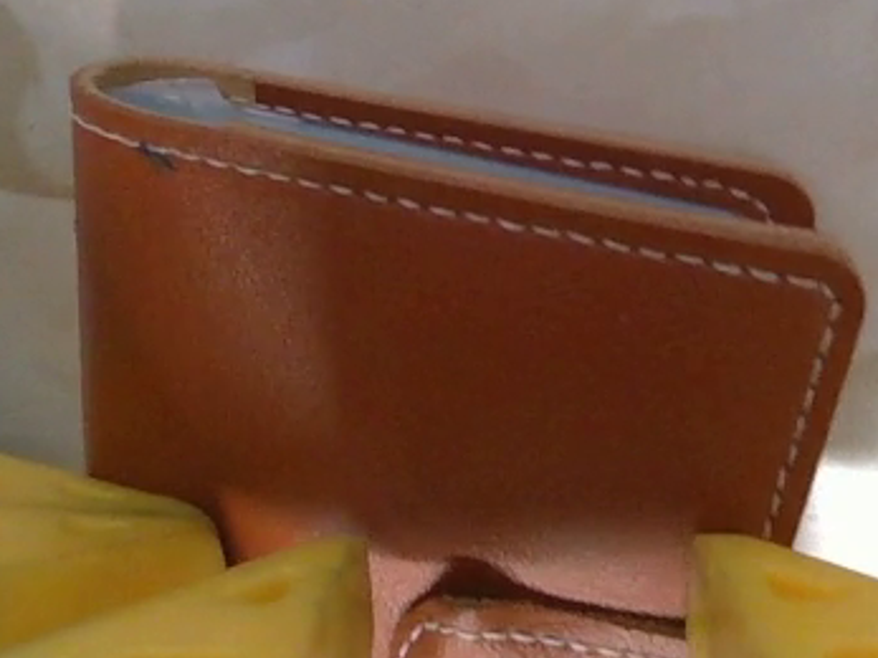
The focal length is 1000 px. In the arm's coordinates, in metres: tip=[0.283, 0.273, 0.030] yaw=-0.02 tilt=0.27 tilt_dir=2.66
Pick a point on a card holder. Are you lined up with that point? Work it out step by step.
Card holder: at (519, 355)
Where the gripper would land: (538, 562)
Gap right in the picture ≈ -0.001 m
Gap up in the picture ≈ 0.023 m
Picture right, in the arm's axes = (cos(yaw), sin(yaw)) = (cos(-0.02), sin(-0.02)) = (1.000, -0.020)
Picture up, in the arm's axes = (-sin(yaw), cos(yaw)) = (0.020, 1.000)
Move = gap right × picture right + gap up × picture up = -0.001 × (1.000, -0.020) + 0.023 × (0.020, 1.000) = (-0.001, 0.023) m
Target = tip + move = (0.283, 0.273) + (-0.001, 0.023) = (0.282, 0.296) m
Distance to move = √((-0.001)² + 0.023²) = 0.023 m
Lined up (within 0.02 m)? 0.023 ≥ 0.02, so no
